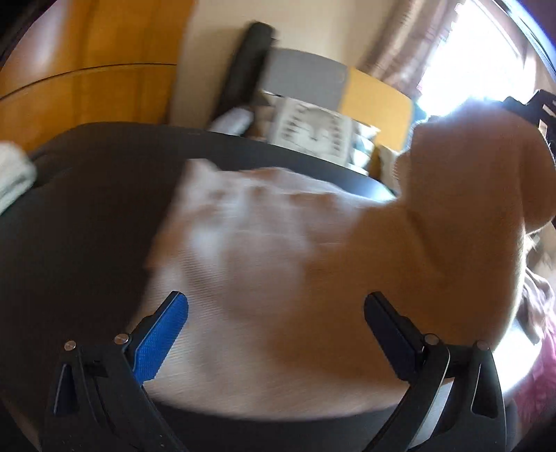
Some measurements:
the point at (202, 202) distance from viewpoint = 8 inches
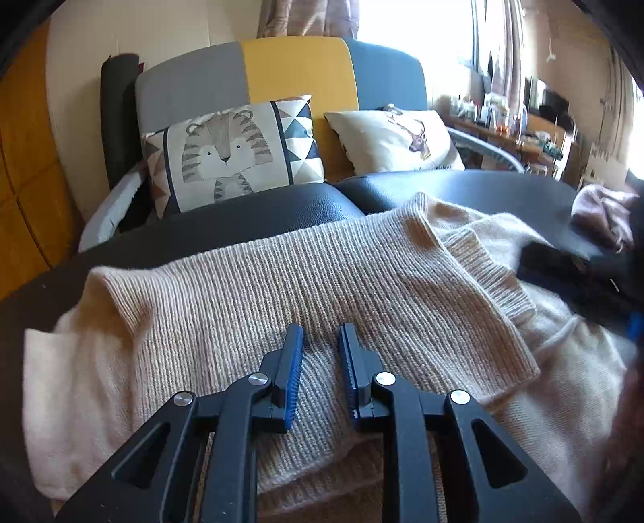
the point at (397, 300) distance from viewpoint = 5 inches
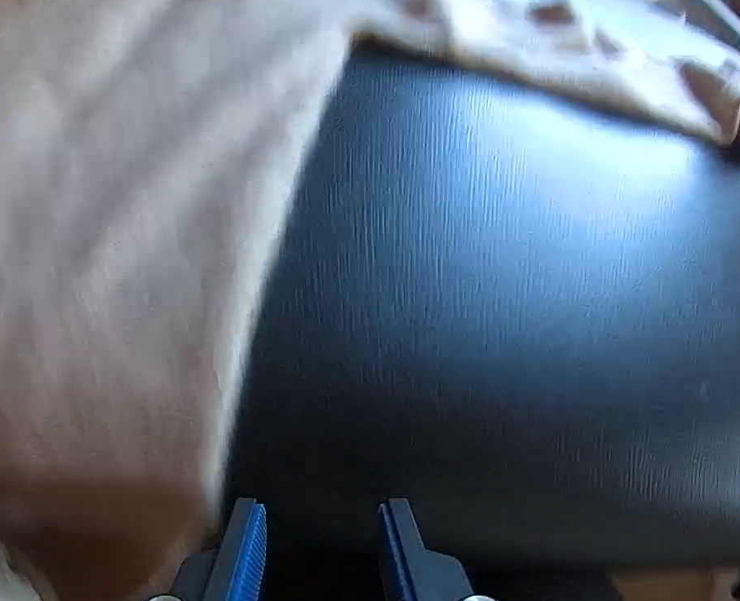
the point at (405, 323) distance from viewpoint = 6 inches
